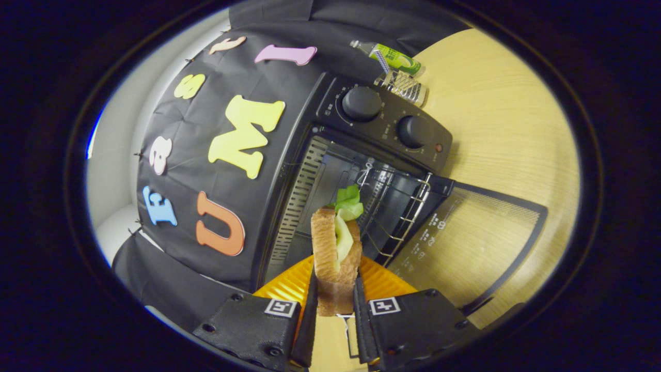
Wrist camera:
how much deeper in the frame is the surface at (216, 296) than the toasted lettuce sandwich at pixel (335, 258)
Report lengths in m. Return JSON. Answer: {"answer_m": 0.457}
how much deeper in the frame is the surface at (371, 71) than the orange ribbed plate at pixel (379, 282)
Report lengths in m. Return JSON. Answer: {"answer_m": 0.440}
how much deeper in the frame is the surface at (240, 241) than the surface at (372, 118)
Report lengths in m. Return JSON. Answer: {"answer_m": 0.523}
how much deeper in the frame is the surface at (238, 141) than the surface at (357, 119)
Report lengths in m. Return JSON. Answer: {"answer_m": 0.458}
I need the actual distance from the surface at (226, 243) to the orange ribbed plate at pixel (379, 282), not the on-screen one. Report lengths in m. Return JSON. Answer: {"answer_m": 0.808}
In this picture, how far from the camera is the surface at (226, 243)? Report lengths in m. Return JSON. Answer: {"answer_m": 0.651}
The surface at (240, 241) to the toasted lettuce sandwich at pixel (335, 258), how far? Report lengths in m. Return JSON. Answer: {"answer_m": 0.719}
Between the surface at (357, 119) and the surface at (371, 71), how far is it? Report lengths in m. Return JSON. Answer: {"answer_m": 0.675}
